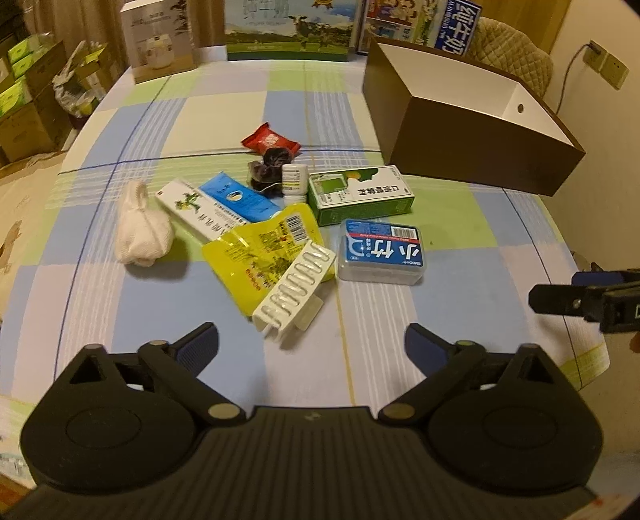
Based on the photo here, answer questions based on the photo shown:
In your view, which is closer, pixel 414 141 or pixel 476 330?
pixel 476 330

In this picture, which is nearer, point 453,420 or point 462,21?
point 453,420

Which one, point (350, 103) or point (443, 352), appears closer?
point (443, 352)

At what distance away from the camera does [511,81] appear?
445mm

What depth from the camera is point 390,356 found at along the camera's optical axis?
25.2 cm

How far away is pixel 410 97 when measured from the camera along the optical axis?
0.933 ft

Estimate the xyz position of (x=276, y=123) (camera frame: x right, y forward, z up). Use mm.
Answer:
(-57, 420, 200)

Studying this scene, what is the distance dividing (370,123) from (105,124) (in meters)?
0.470

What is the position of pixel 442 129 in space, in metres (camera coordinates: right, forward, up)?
(0.155, 0.314, 0.153)

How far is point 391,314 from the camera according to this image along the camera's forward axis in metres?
0.274

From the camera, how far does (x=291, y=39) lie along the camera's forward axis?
0.515 meters

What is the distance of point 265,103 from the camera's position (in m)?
0.448

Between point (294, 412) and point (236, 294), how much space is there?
18.9cm

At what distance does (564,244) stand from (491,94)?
1.147ft

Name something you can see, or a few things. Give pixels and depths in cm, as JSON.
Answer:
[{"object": "yellow packet", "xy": [256, 248], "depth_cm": 26.4}, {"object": "green carton", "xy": [360, 196], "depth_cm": 31.1}, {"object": "checked tablecloth", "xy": [132, 304], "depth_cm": 25.1}, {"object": "blue label", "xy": [382, 256], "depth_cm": 27.1}, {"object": "white clip", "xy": [294, 290], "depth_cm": 23.3}]

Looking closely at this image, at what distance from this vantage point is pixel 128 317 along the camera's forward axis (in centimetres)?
24.4

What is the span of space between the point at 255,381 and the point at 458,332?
0.200 metres

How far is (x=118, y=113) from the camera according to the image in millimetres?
420
